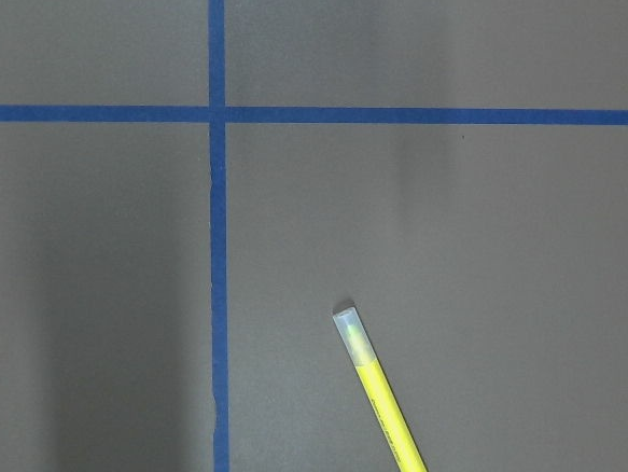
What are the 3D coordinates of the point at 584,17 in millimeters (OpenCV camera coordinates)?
(180, -146, 329)

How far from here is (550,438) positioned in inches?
13.48

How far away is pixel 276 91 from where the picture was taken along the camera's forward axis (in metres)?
0.32

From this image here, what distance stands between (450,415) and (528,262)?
0.12 metres

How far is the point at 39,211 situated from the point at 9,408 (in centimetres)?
12.8

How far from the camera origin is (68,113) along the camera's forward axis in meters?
0.31

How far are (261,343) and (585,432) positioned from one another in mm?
235

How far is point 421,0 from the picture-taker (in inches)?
12.67

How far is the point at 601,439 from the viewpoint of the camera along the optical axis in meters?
0.34

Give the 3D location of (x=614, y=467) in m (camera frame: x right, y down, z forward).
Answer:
(0.212, 0.163, 0.346)

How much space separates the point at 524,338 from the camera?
13.30 inches

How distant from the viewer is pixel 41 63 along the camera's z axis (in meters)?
0.31

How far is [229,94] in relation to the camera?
317 millimetres

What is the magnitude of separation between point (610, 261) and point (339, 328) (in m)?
0.19

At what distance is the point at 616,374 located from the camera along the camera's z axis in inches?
13.52

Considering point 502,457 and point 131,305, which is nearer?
point 131,305

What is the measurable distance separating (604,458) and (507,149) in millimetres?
228

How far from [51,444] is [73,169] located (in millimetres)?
177

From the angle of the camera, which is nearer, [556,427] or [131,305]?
[131,305]

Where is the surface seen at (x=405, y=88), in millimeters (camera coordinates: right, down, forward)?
(60, -96, 324)
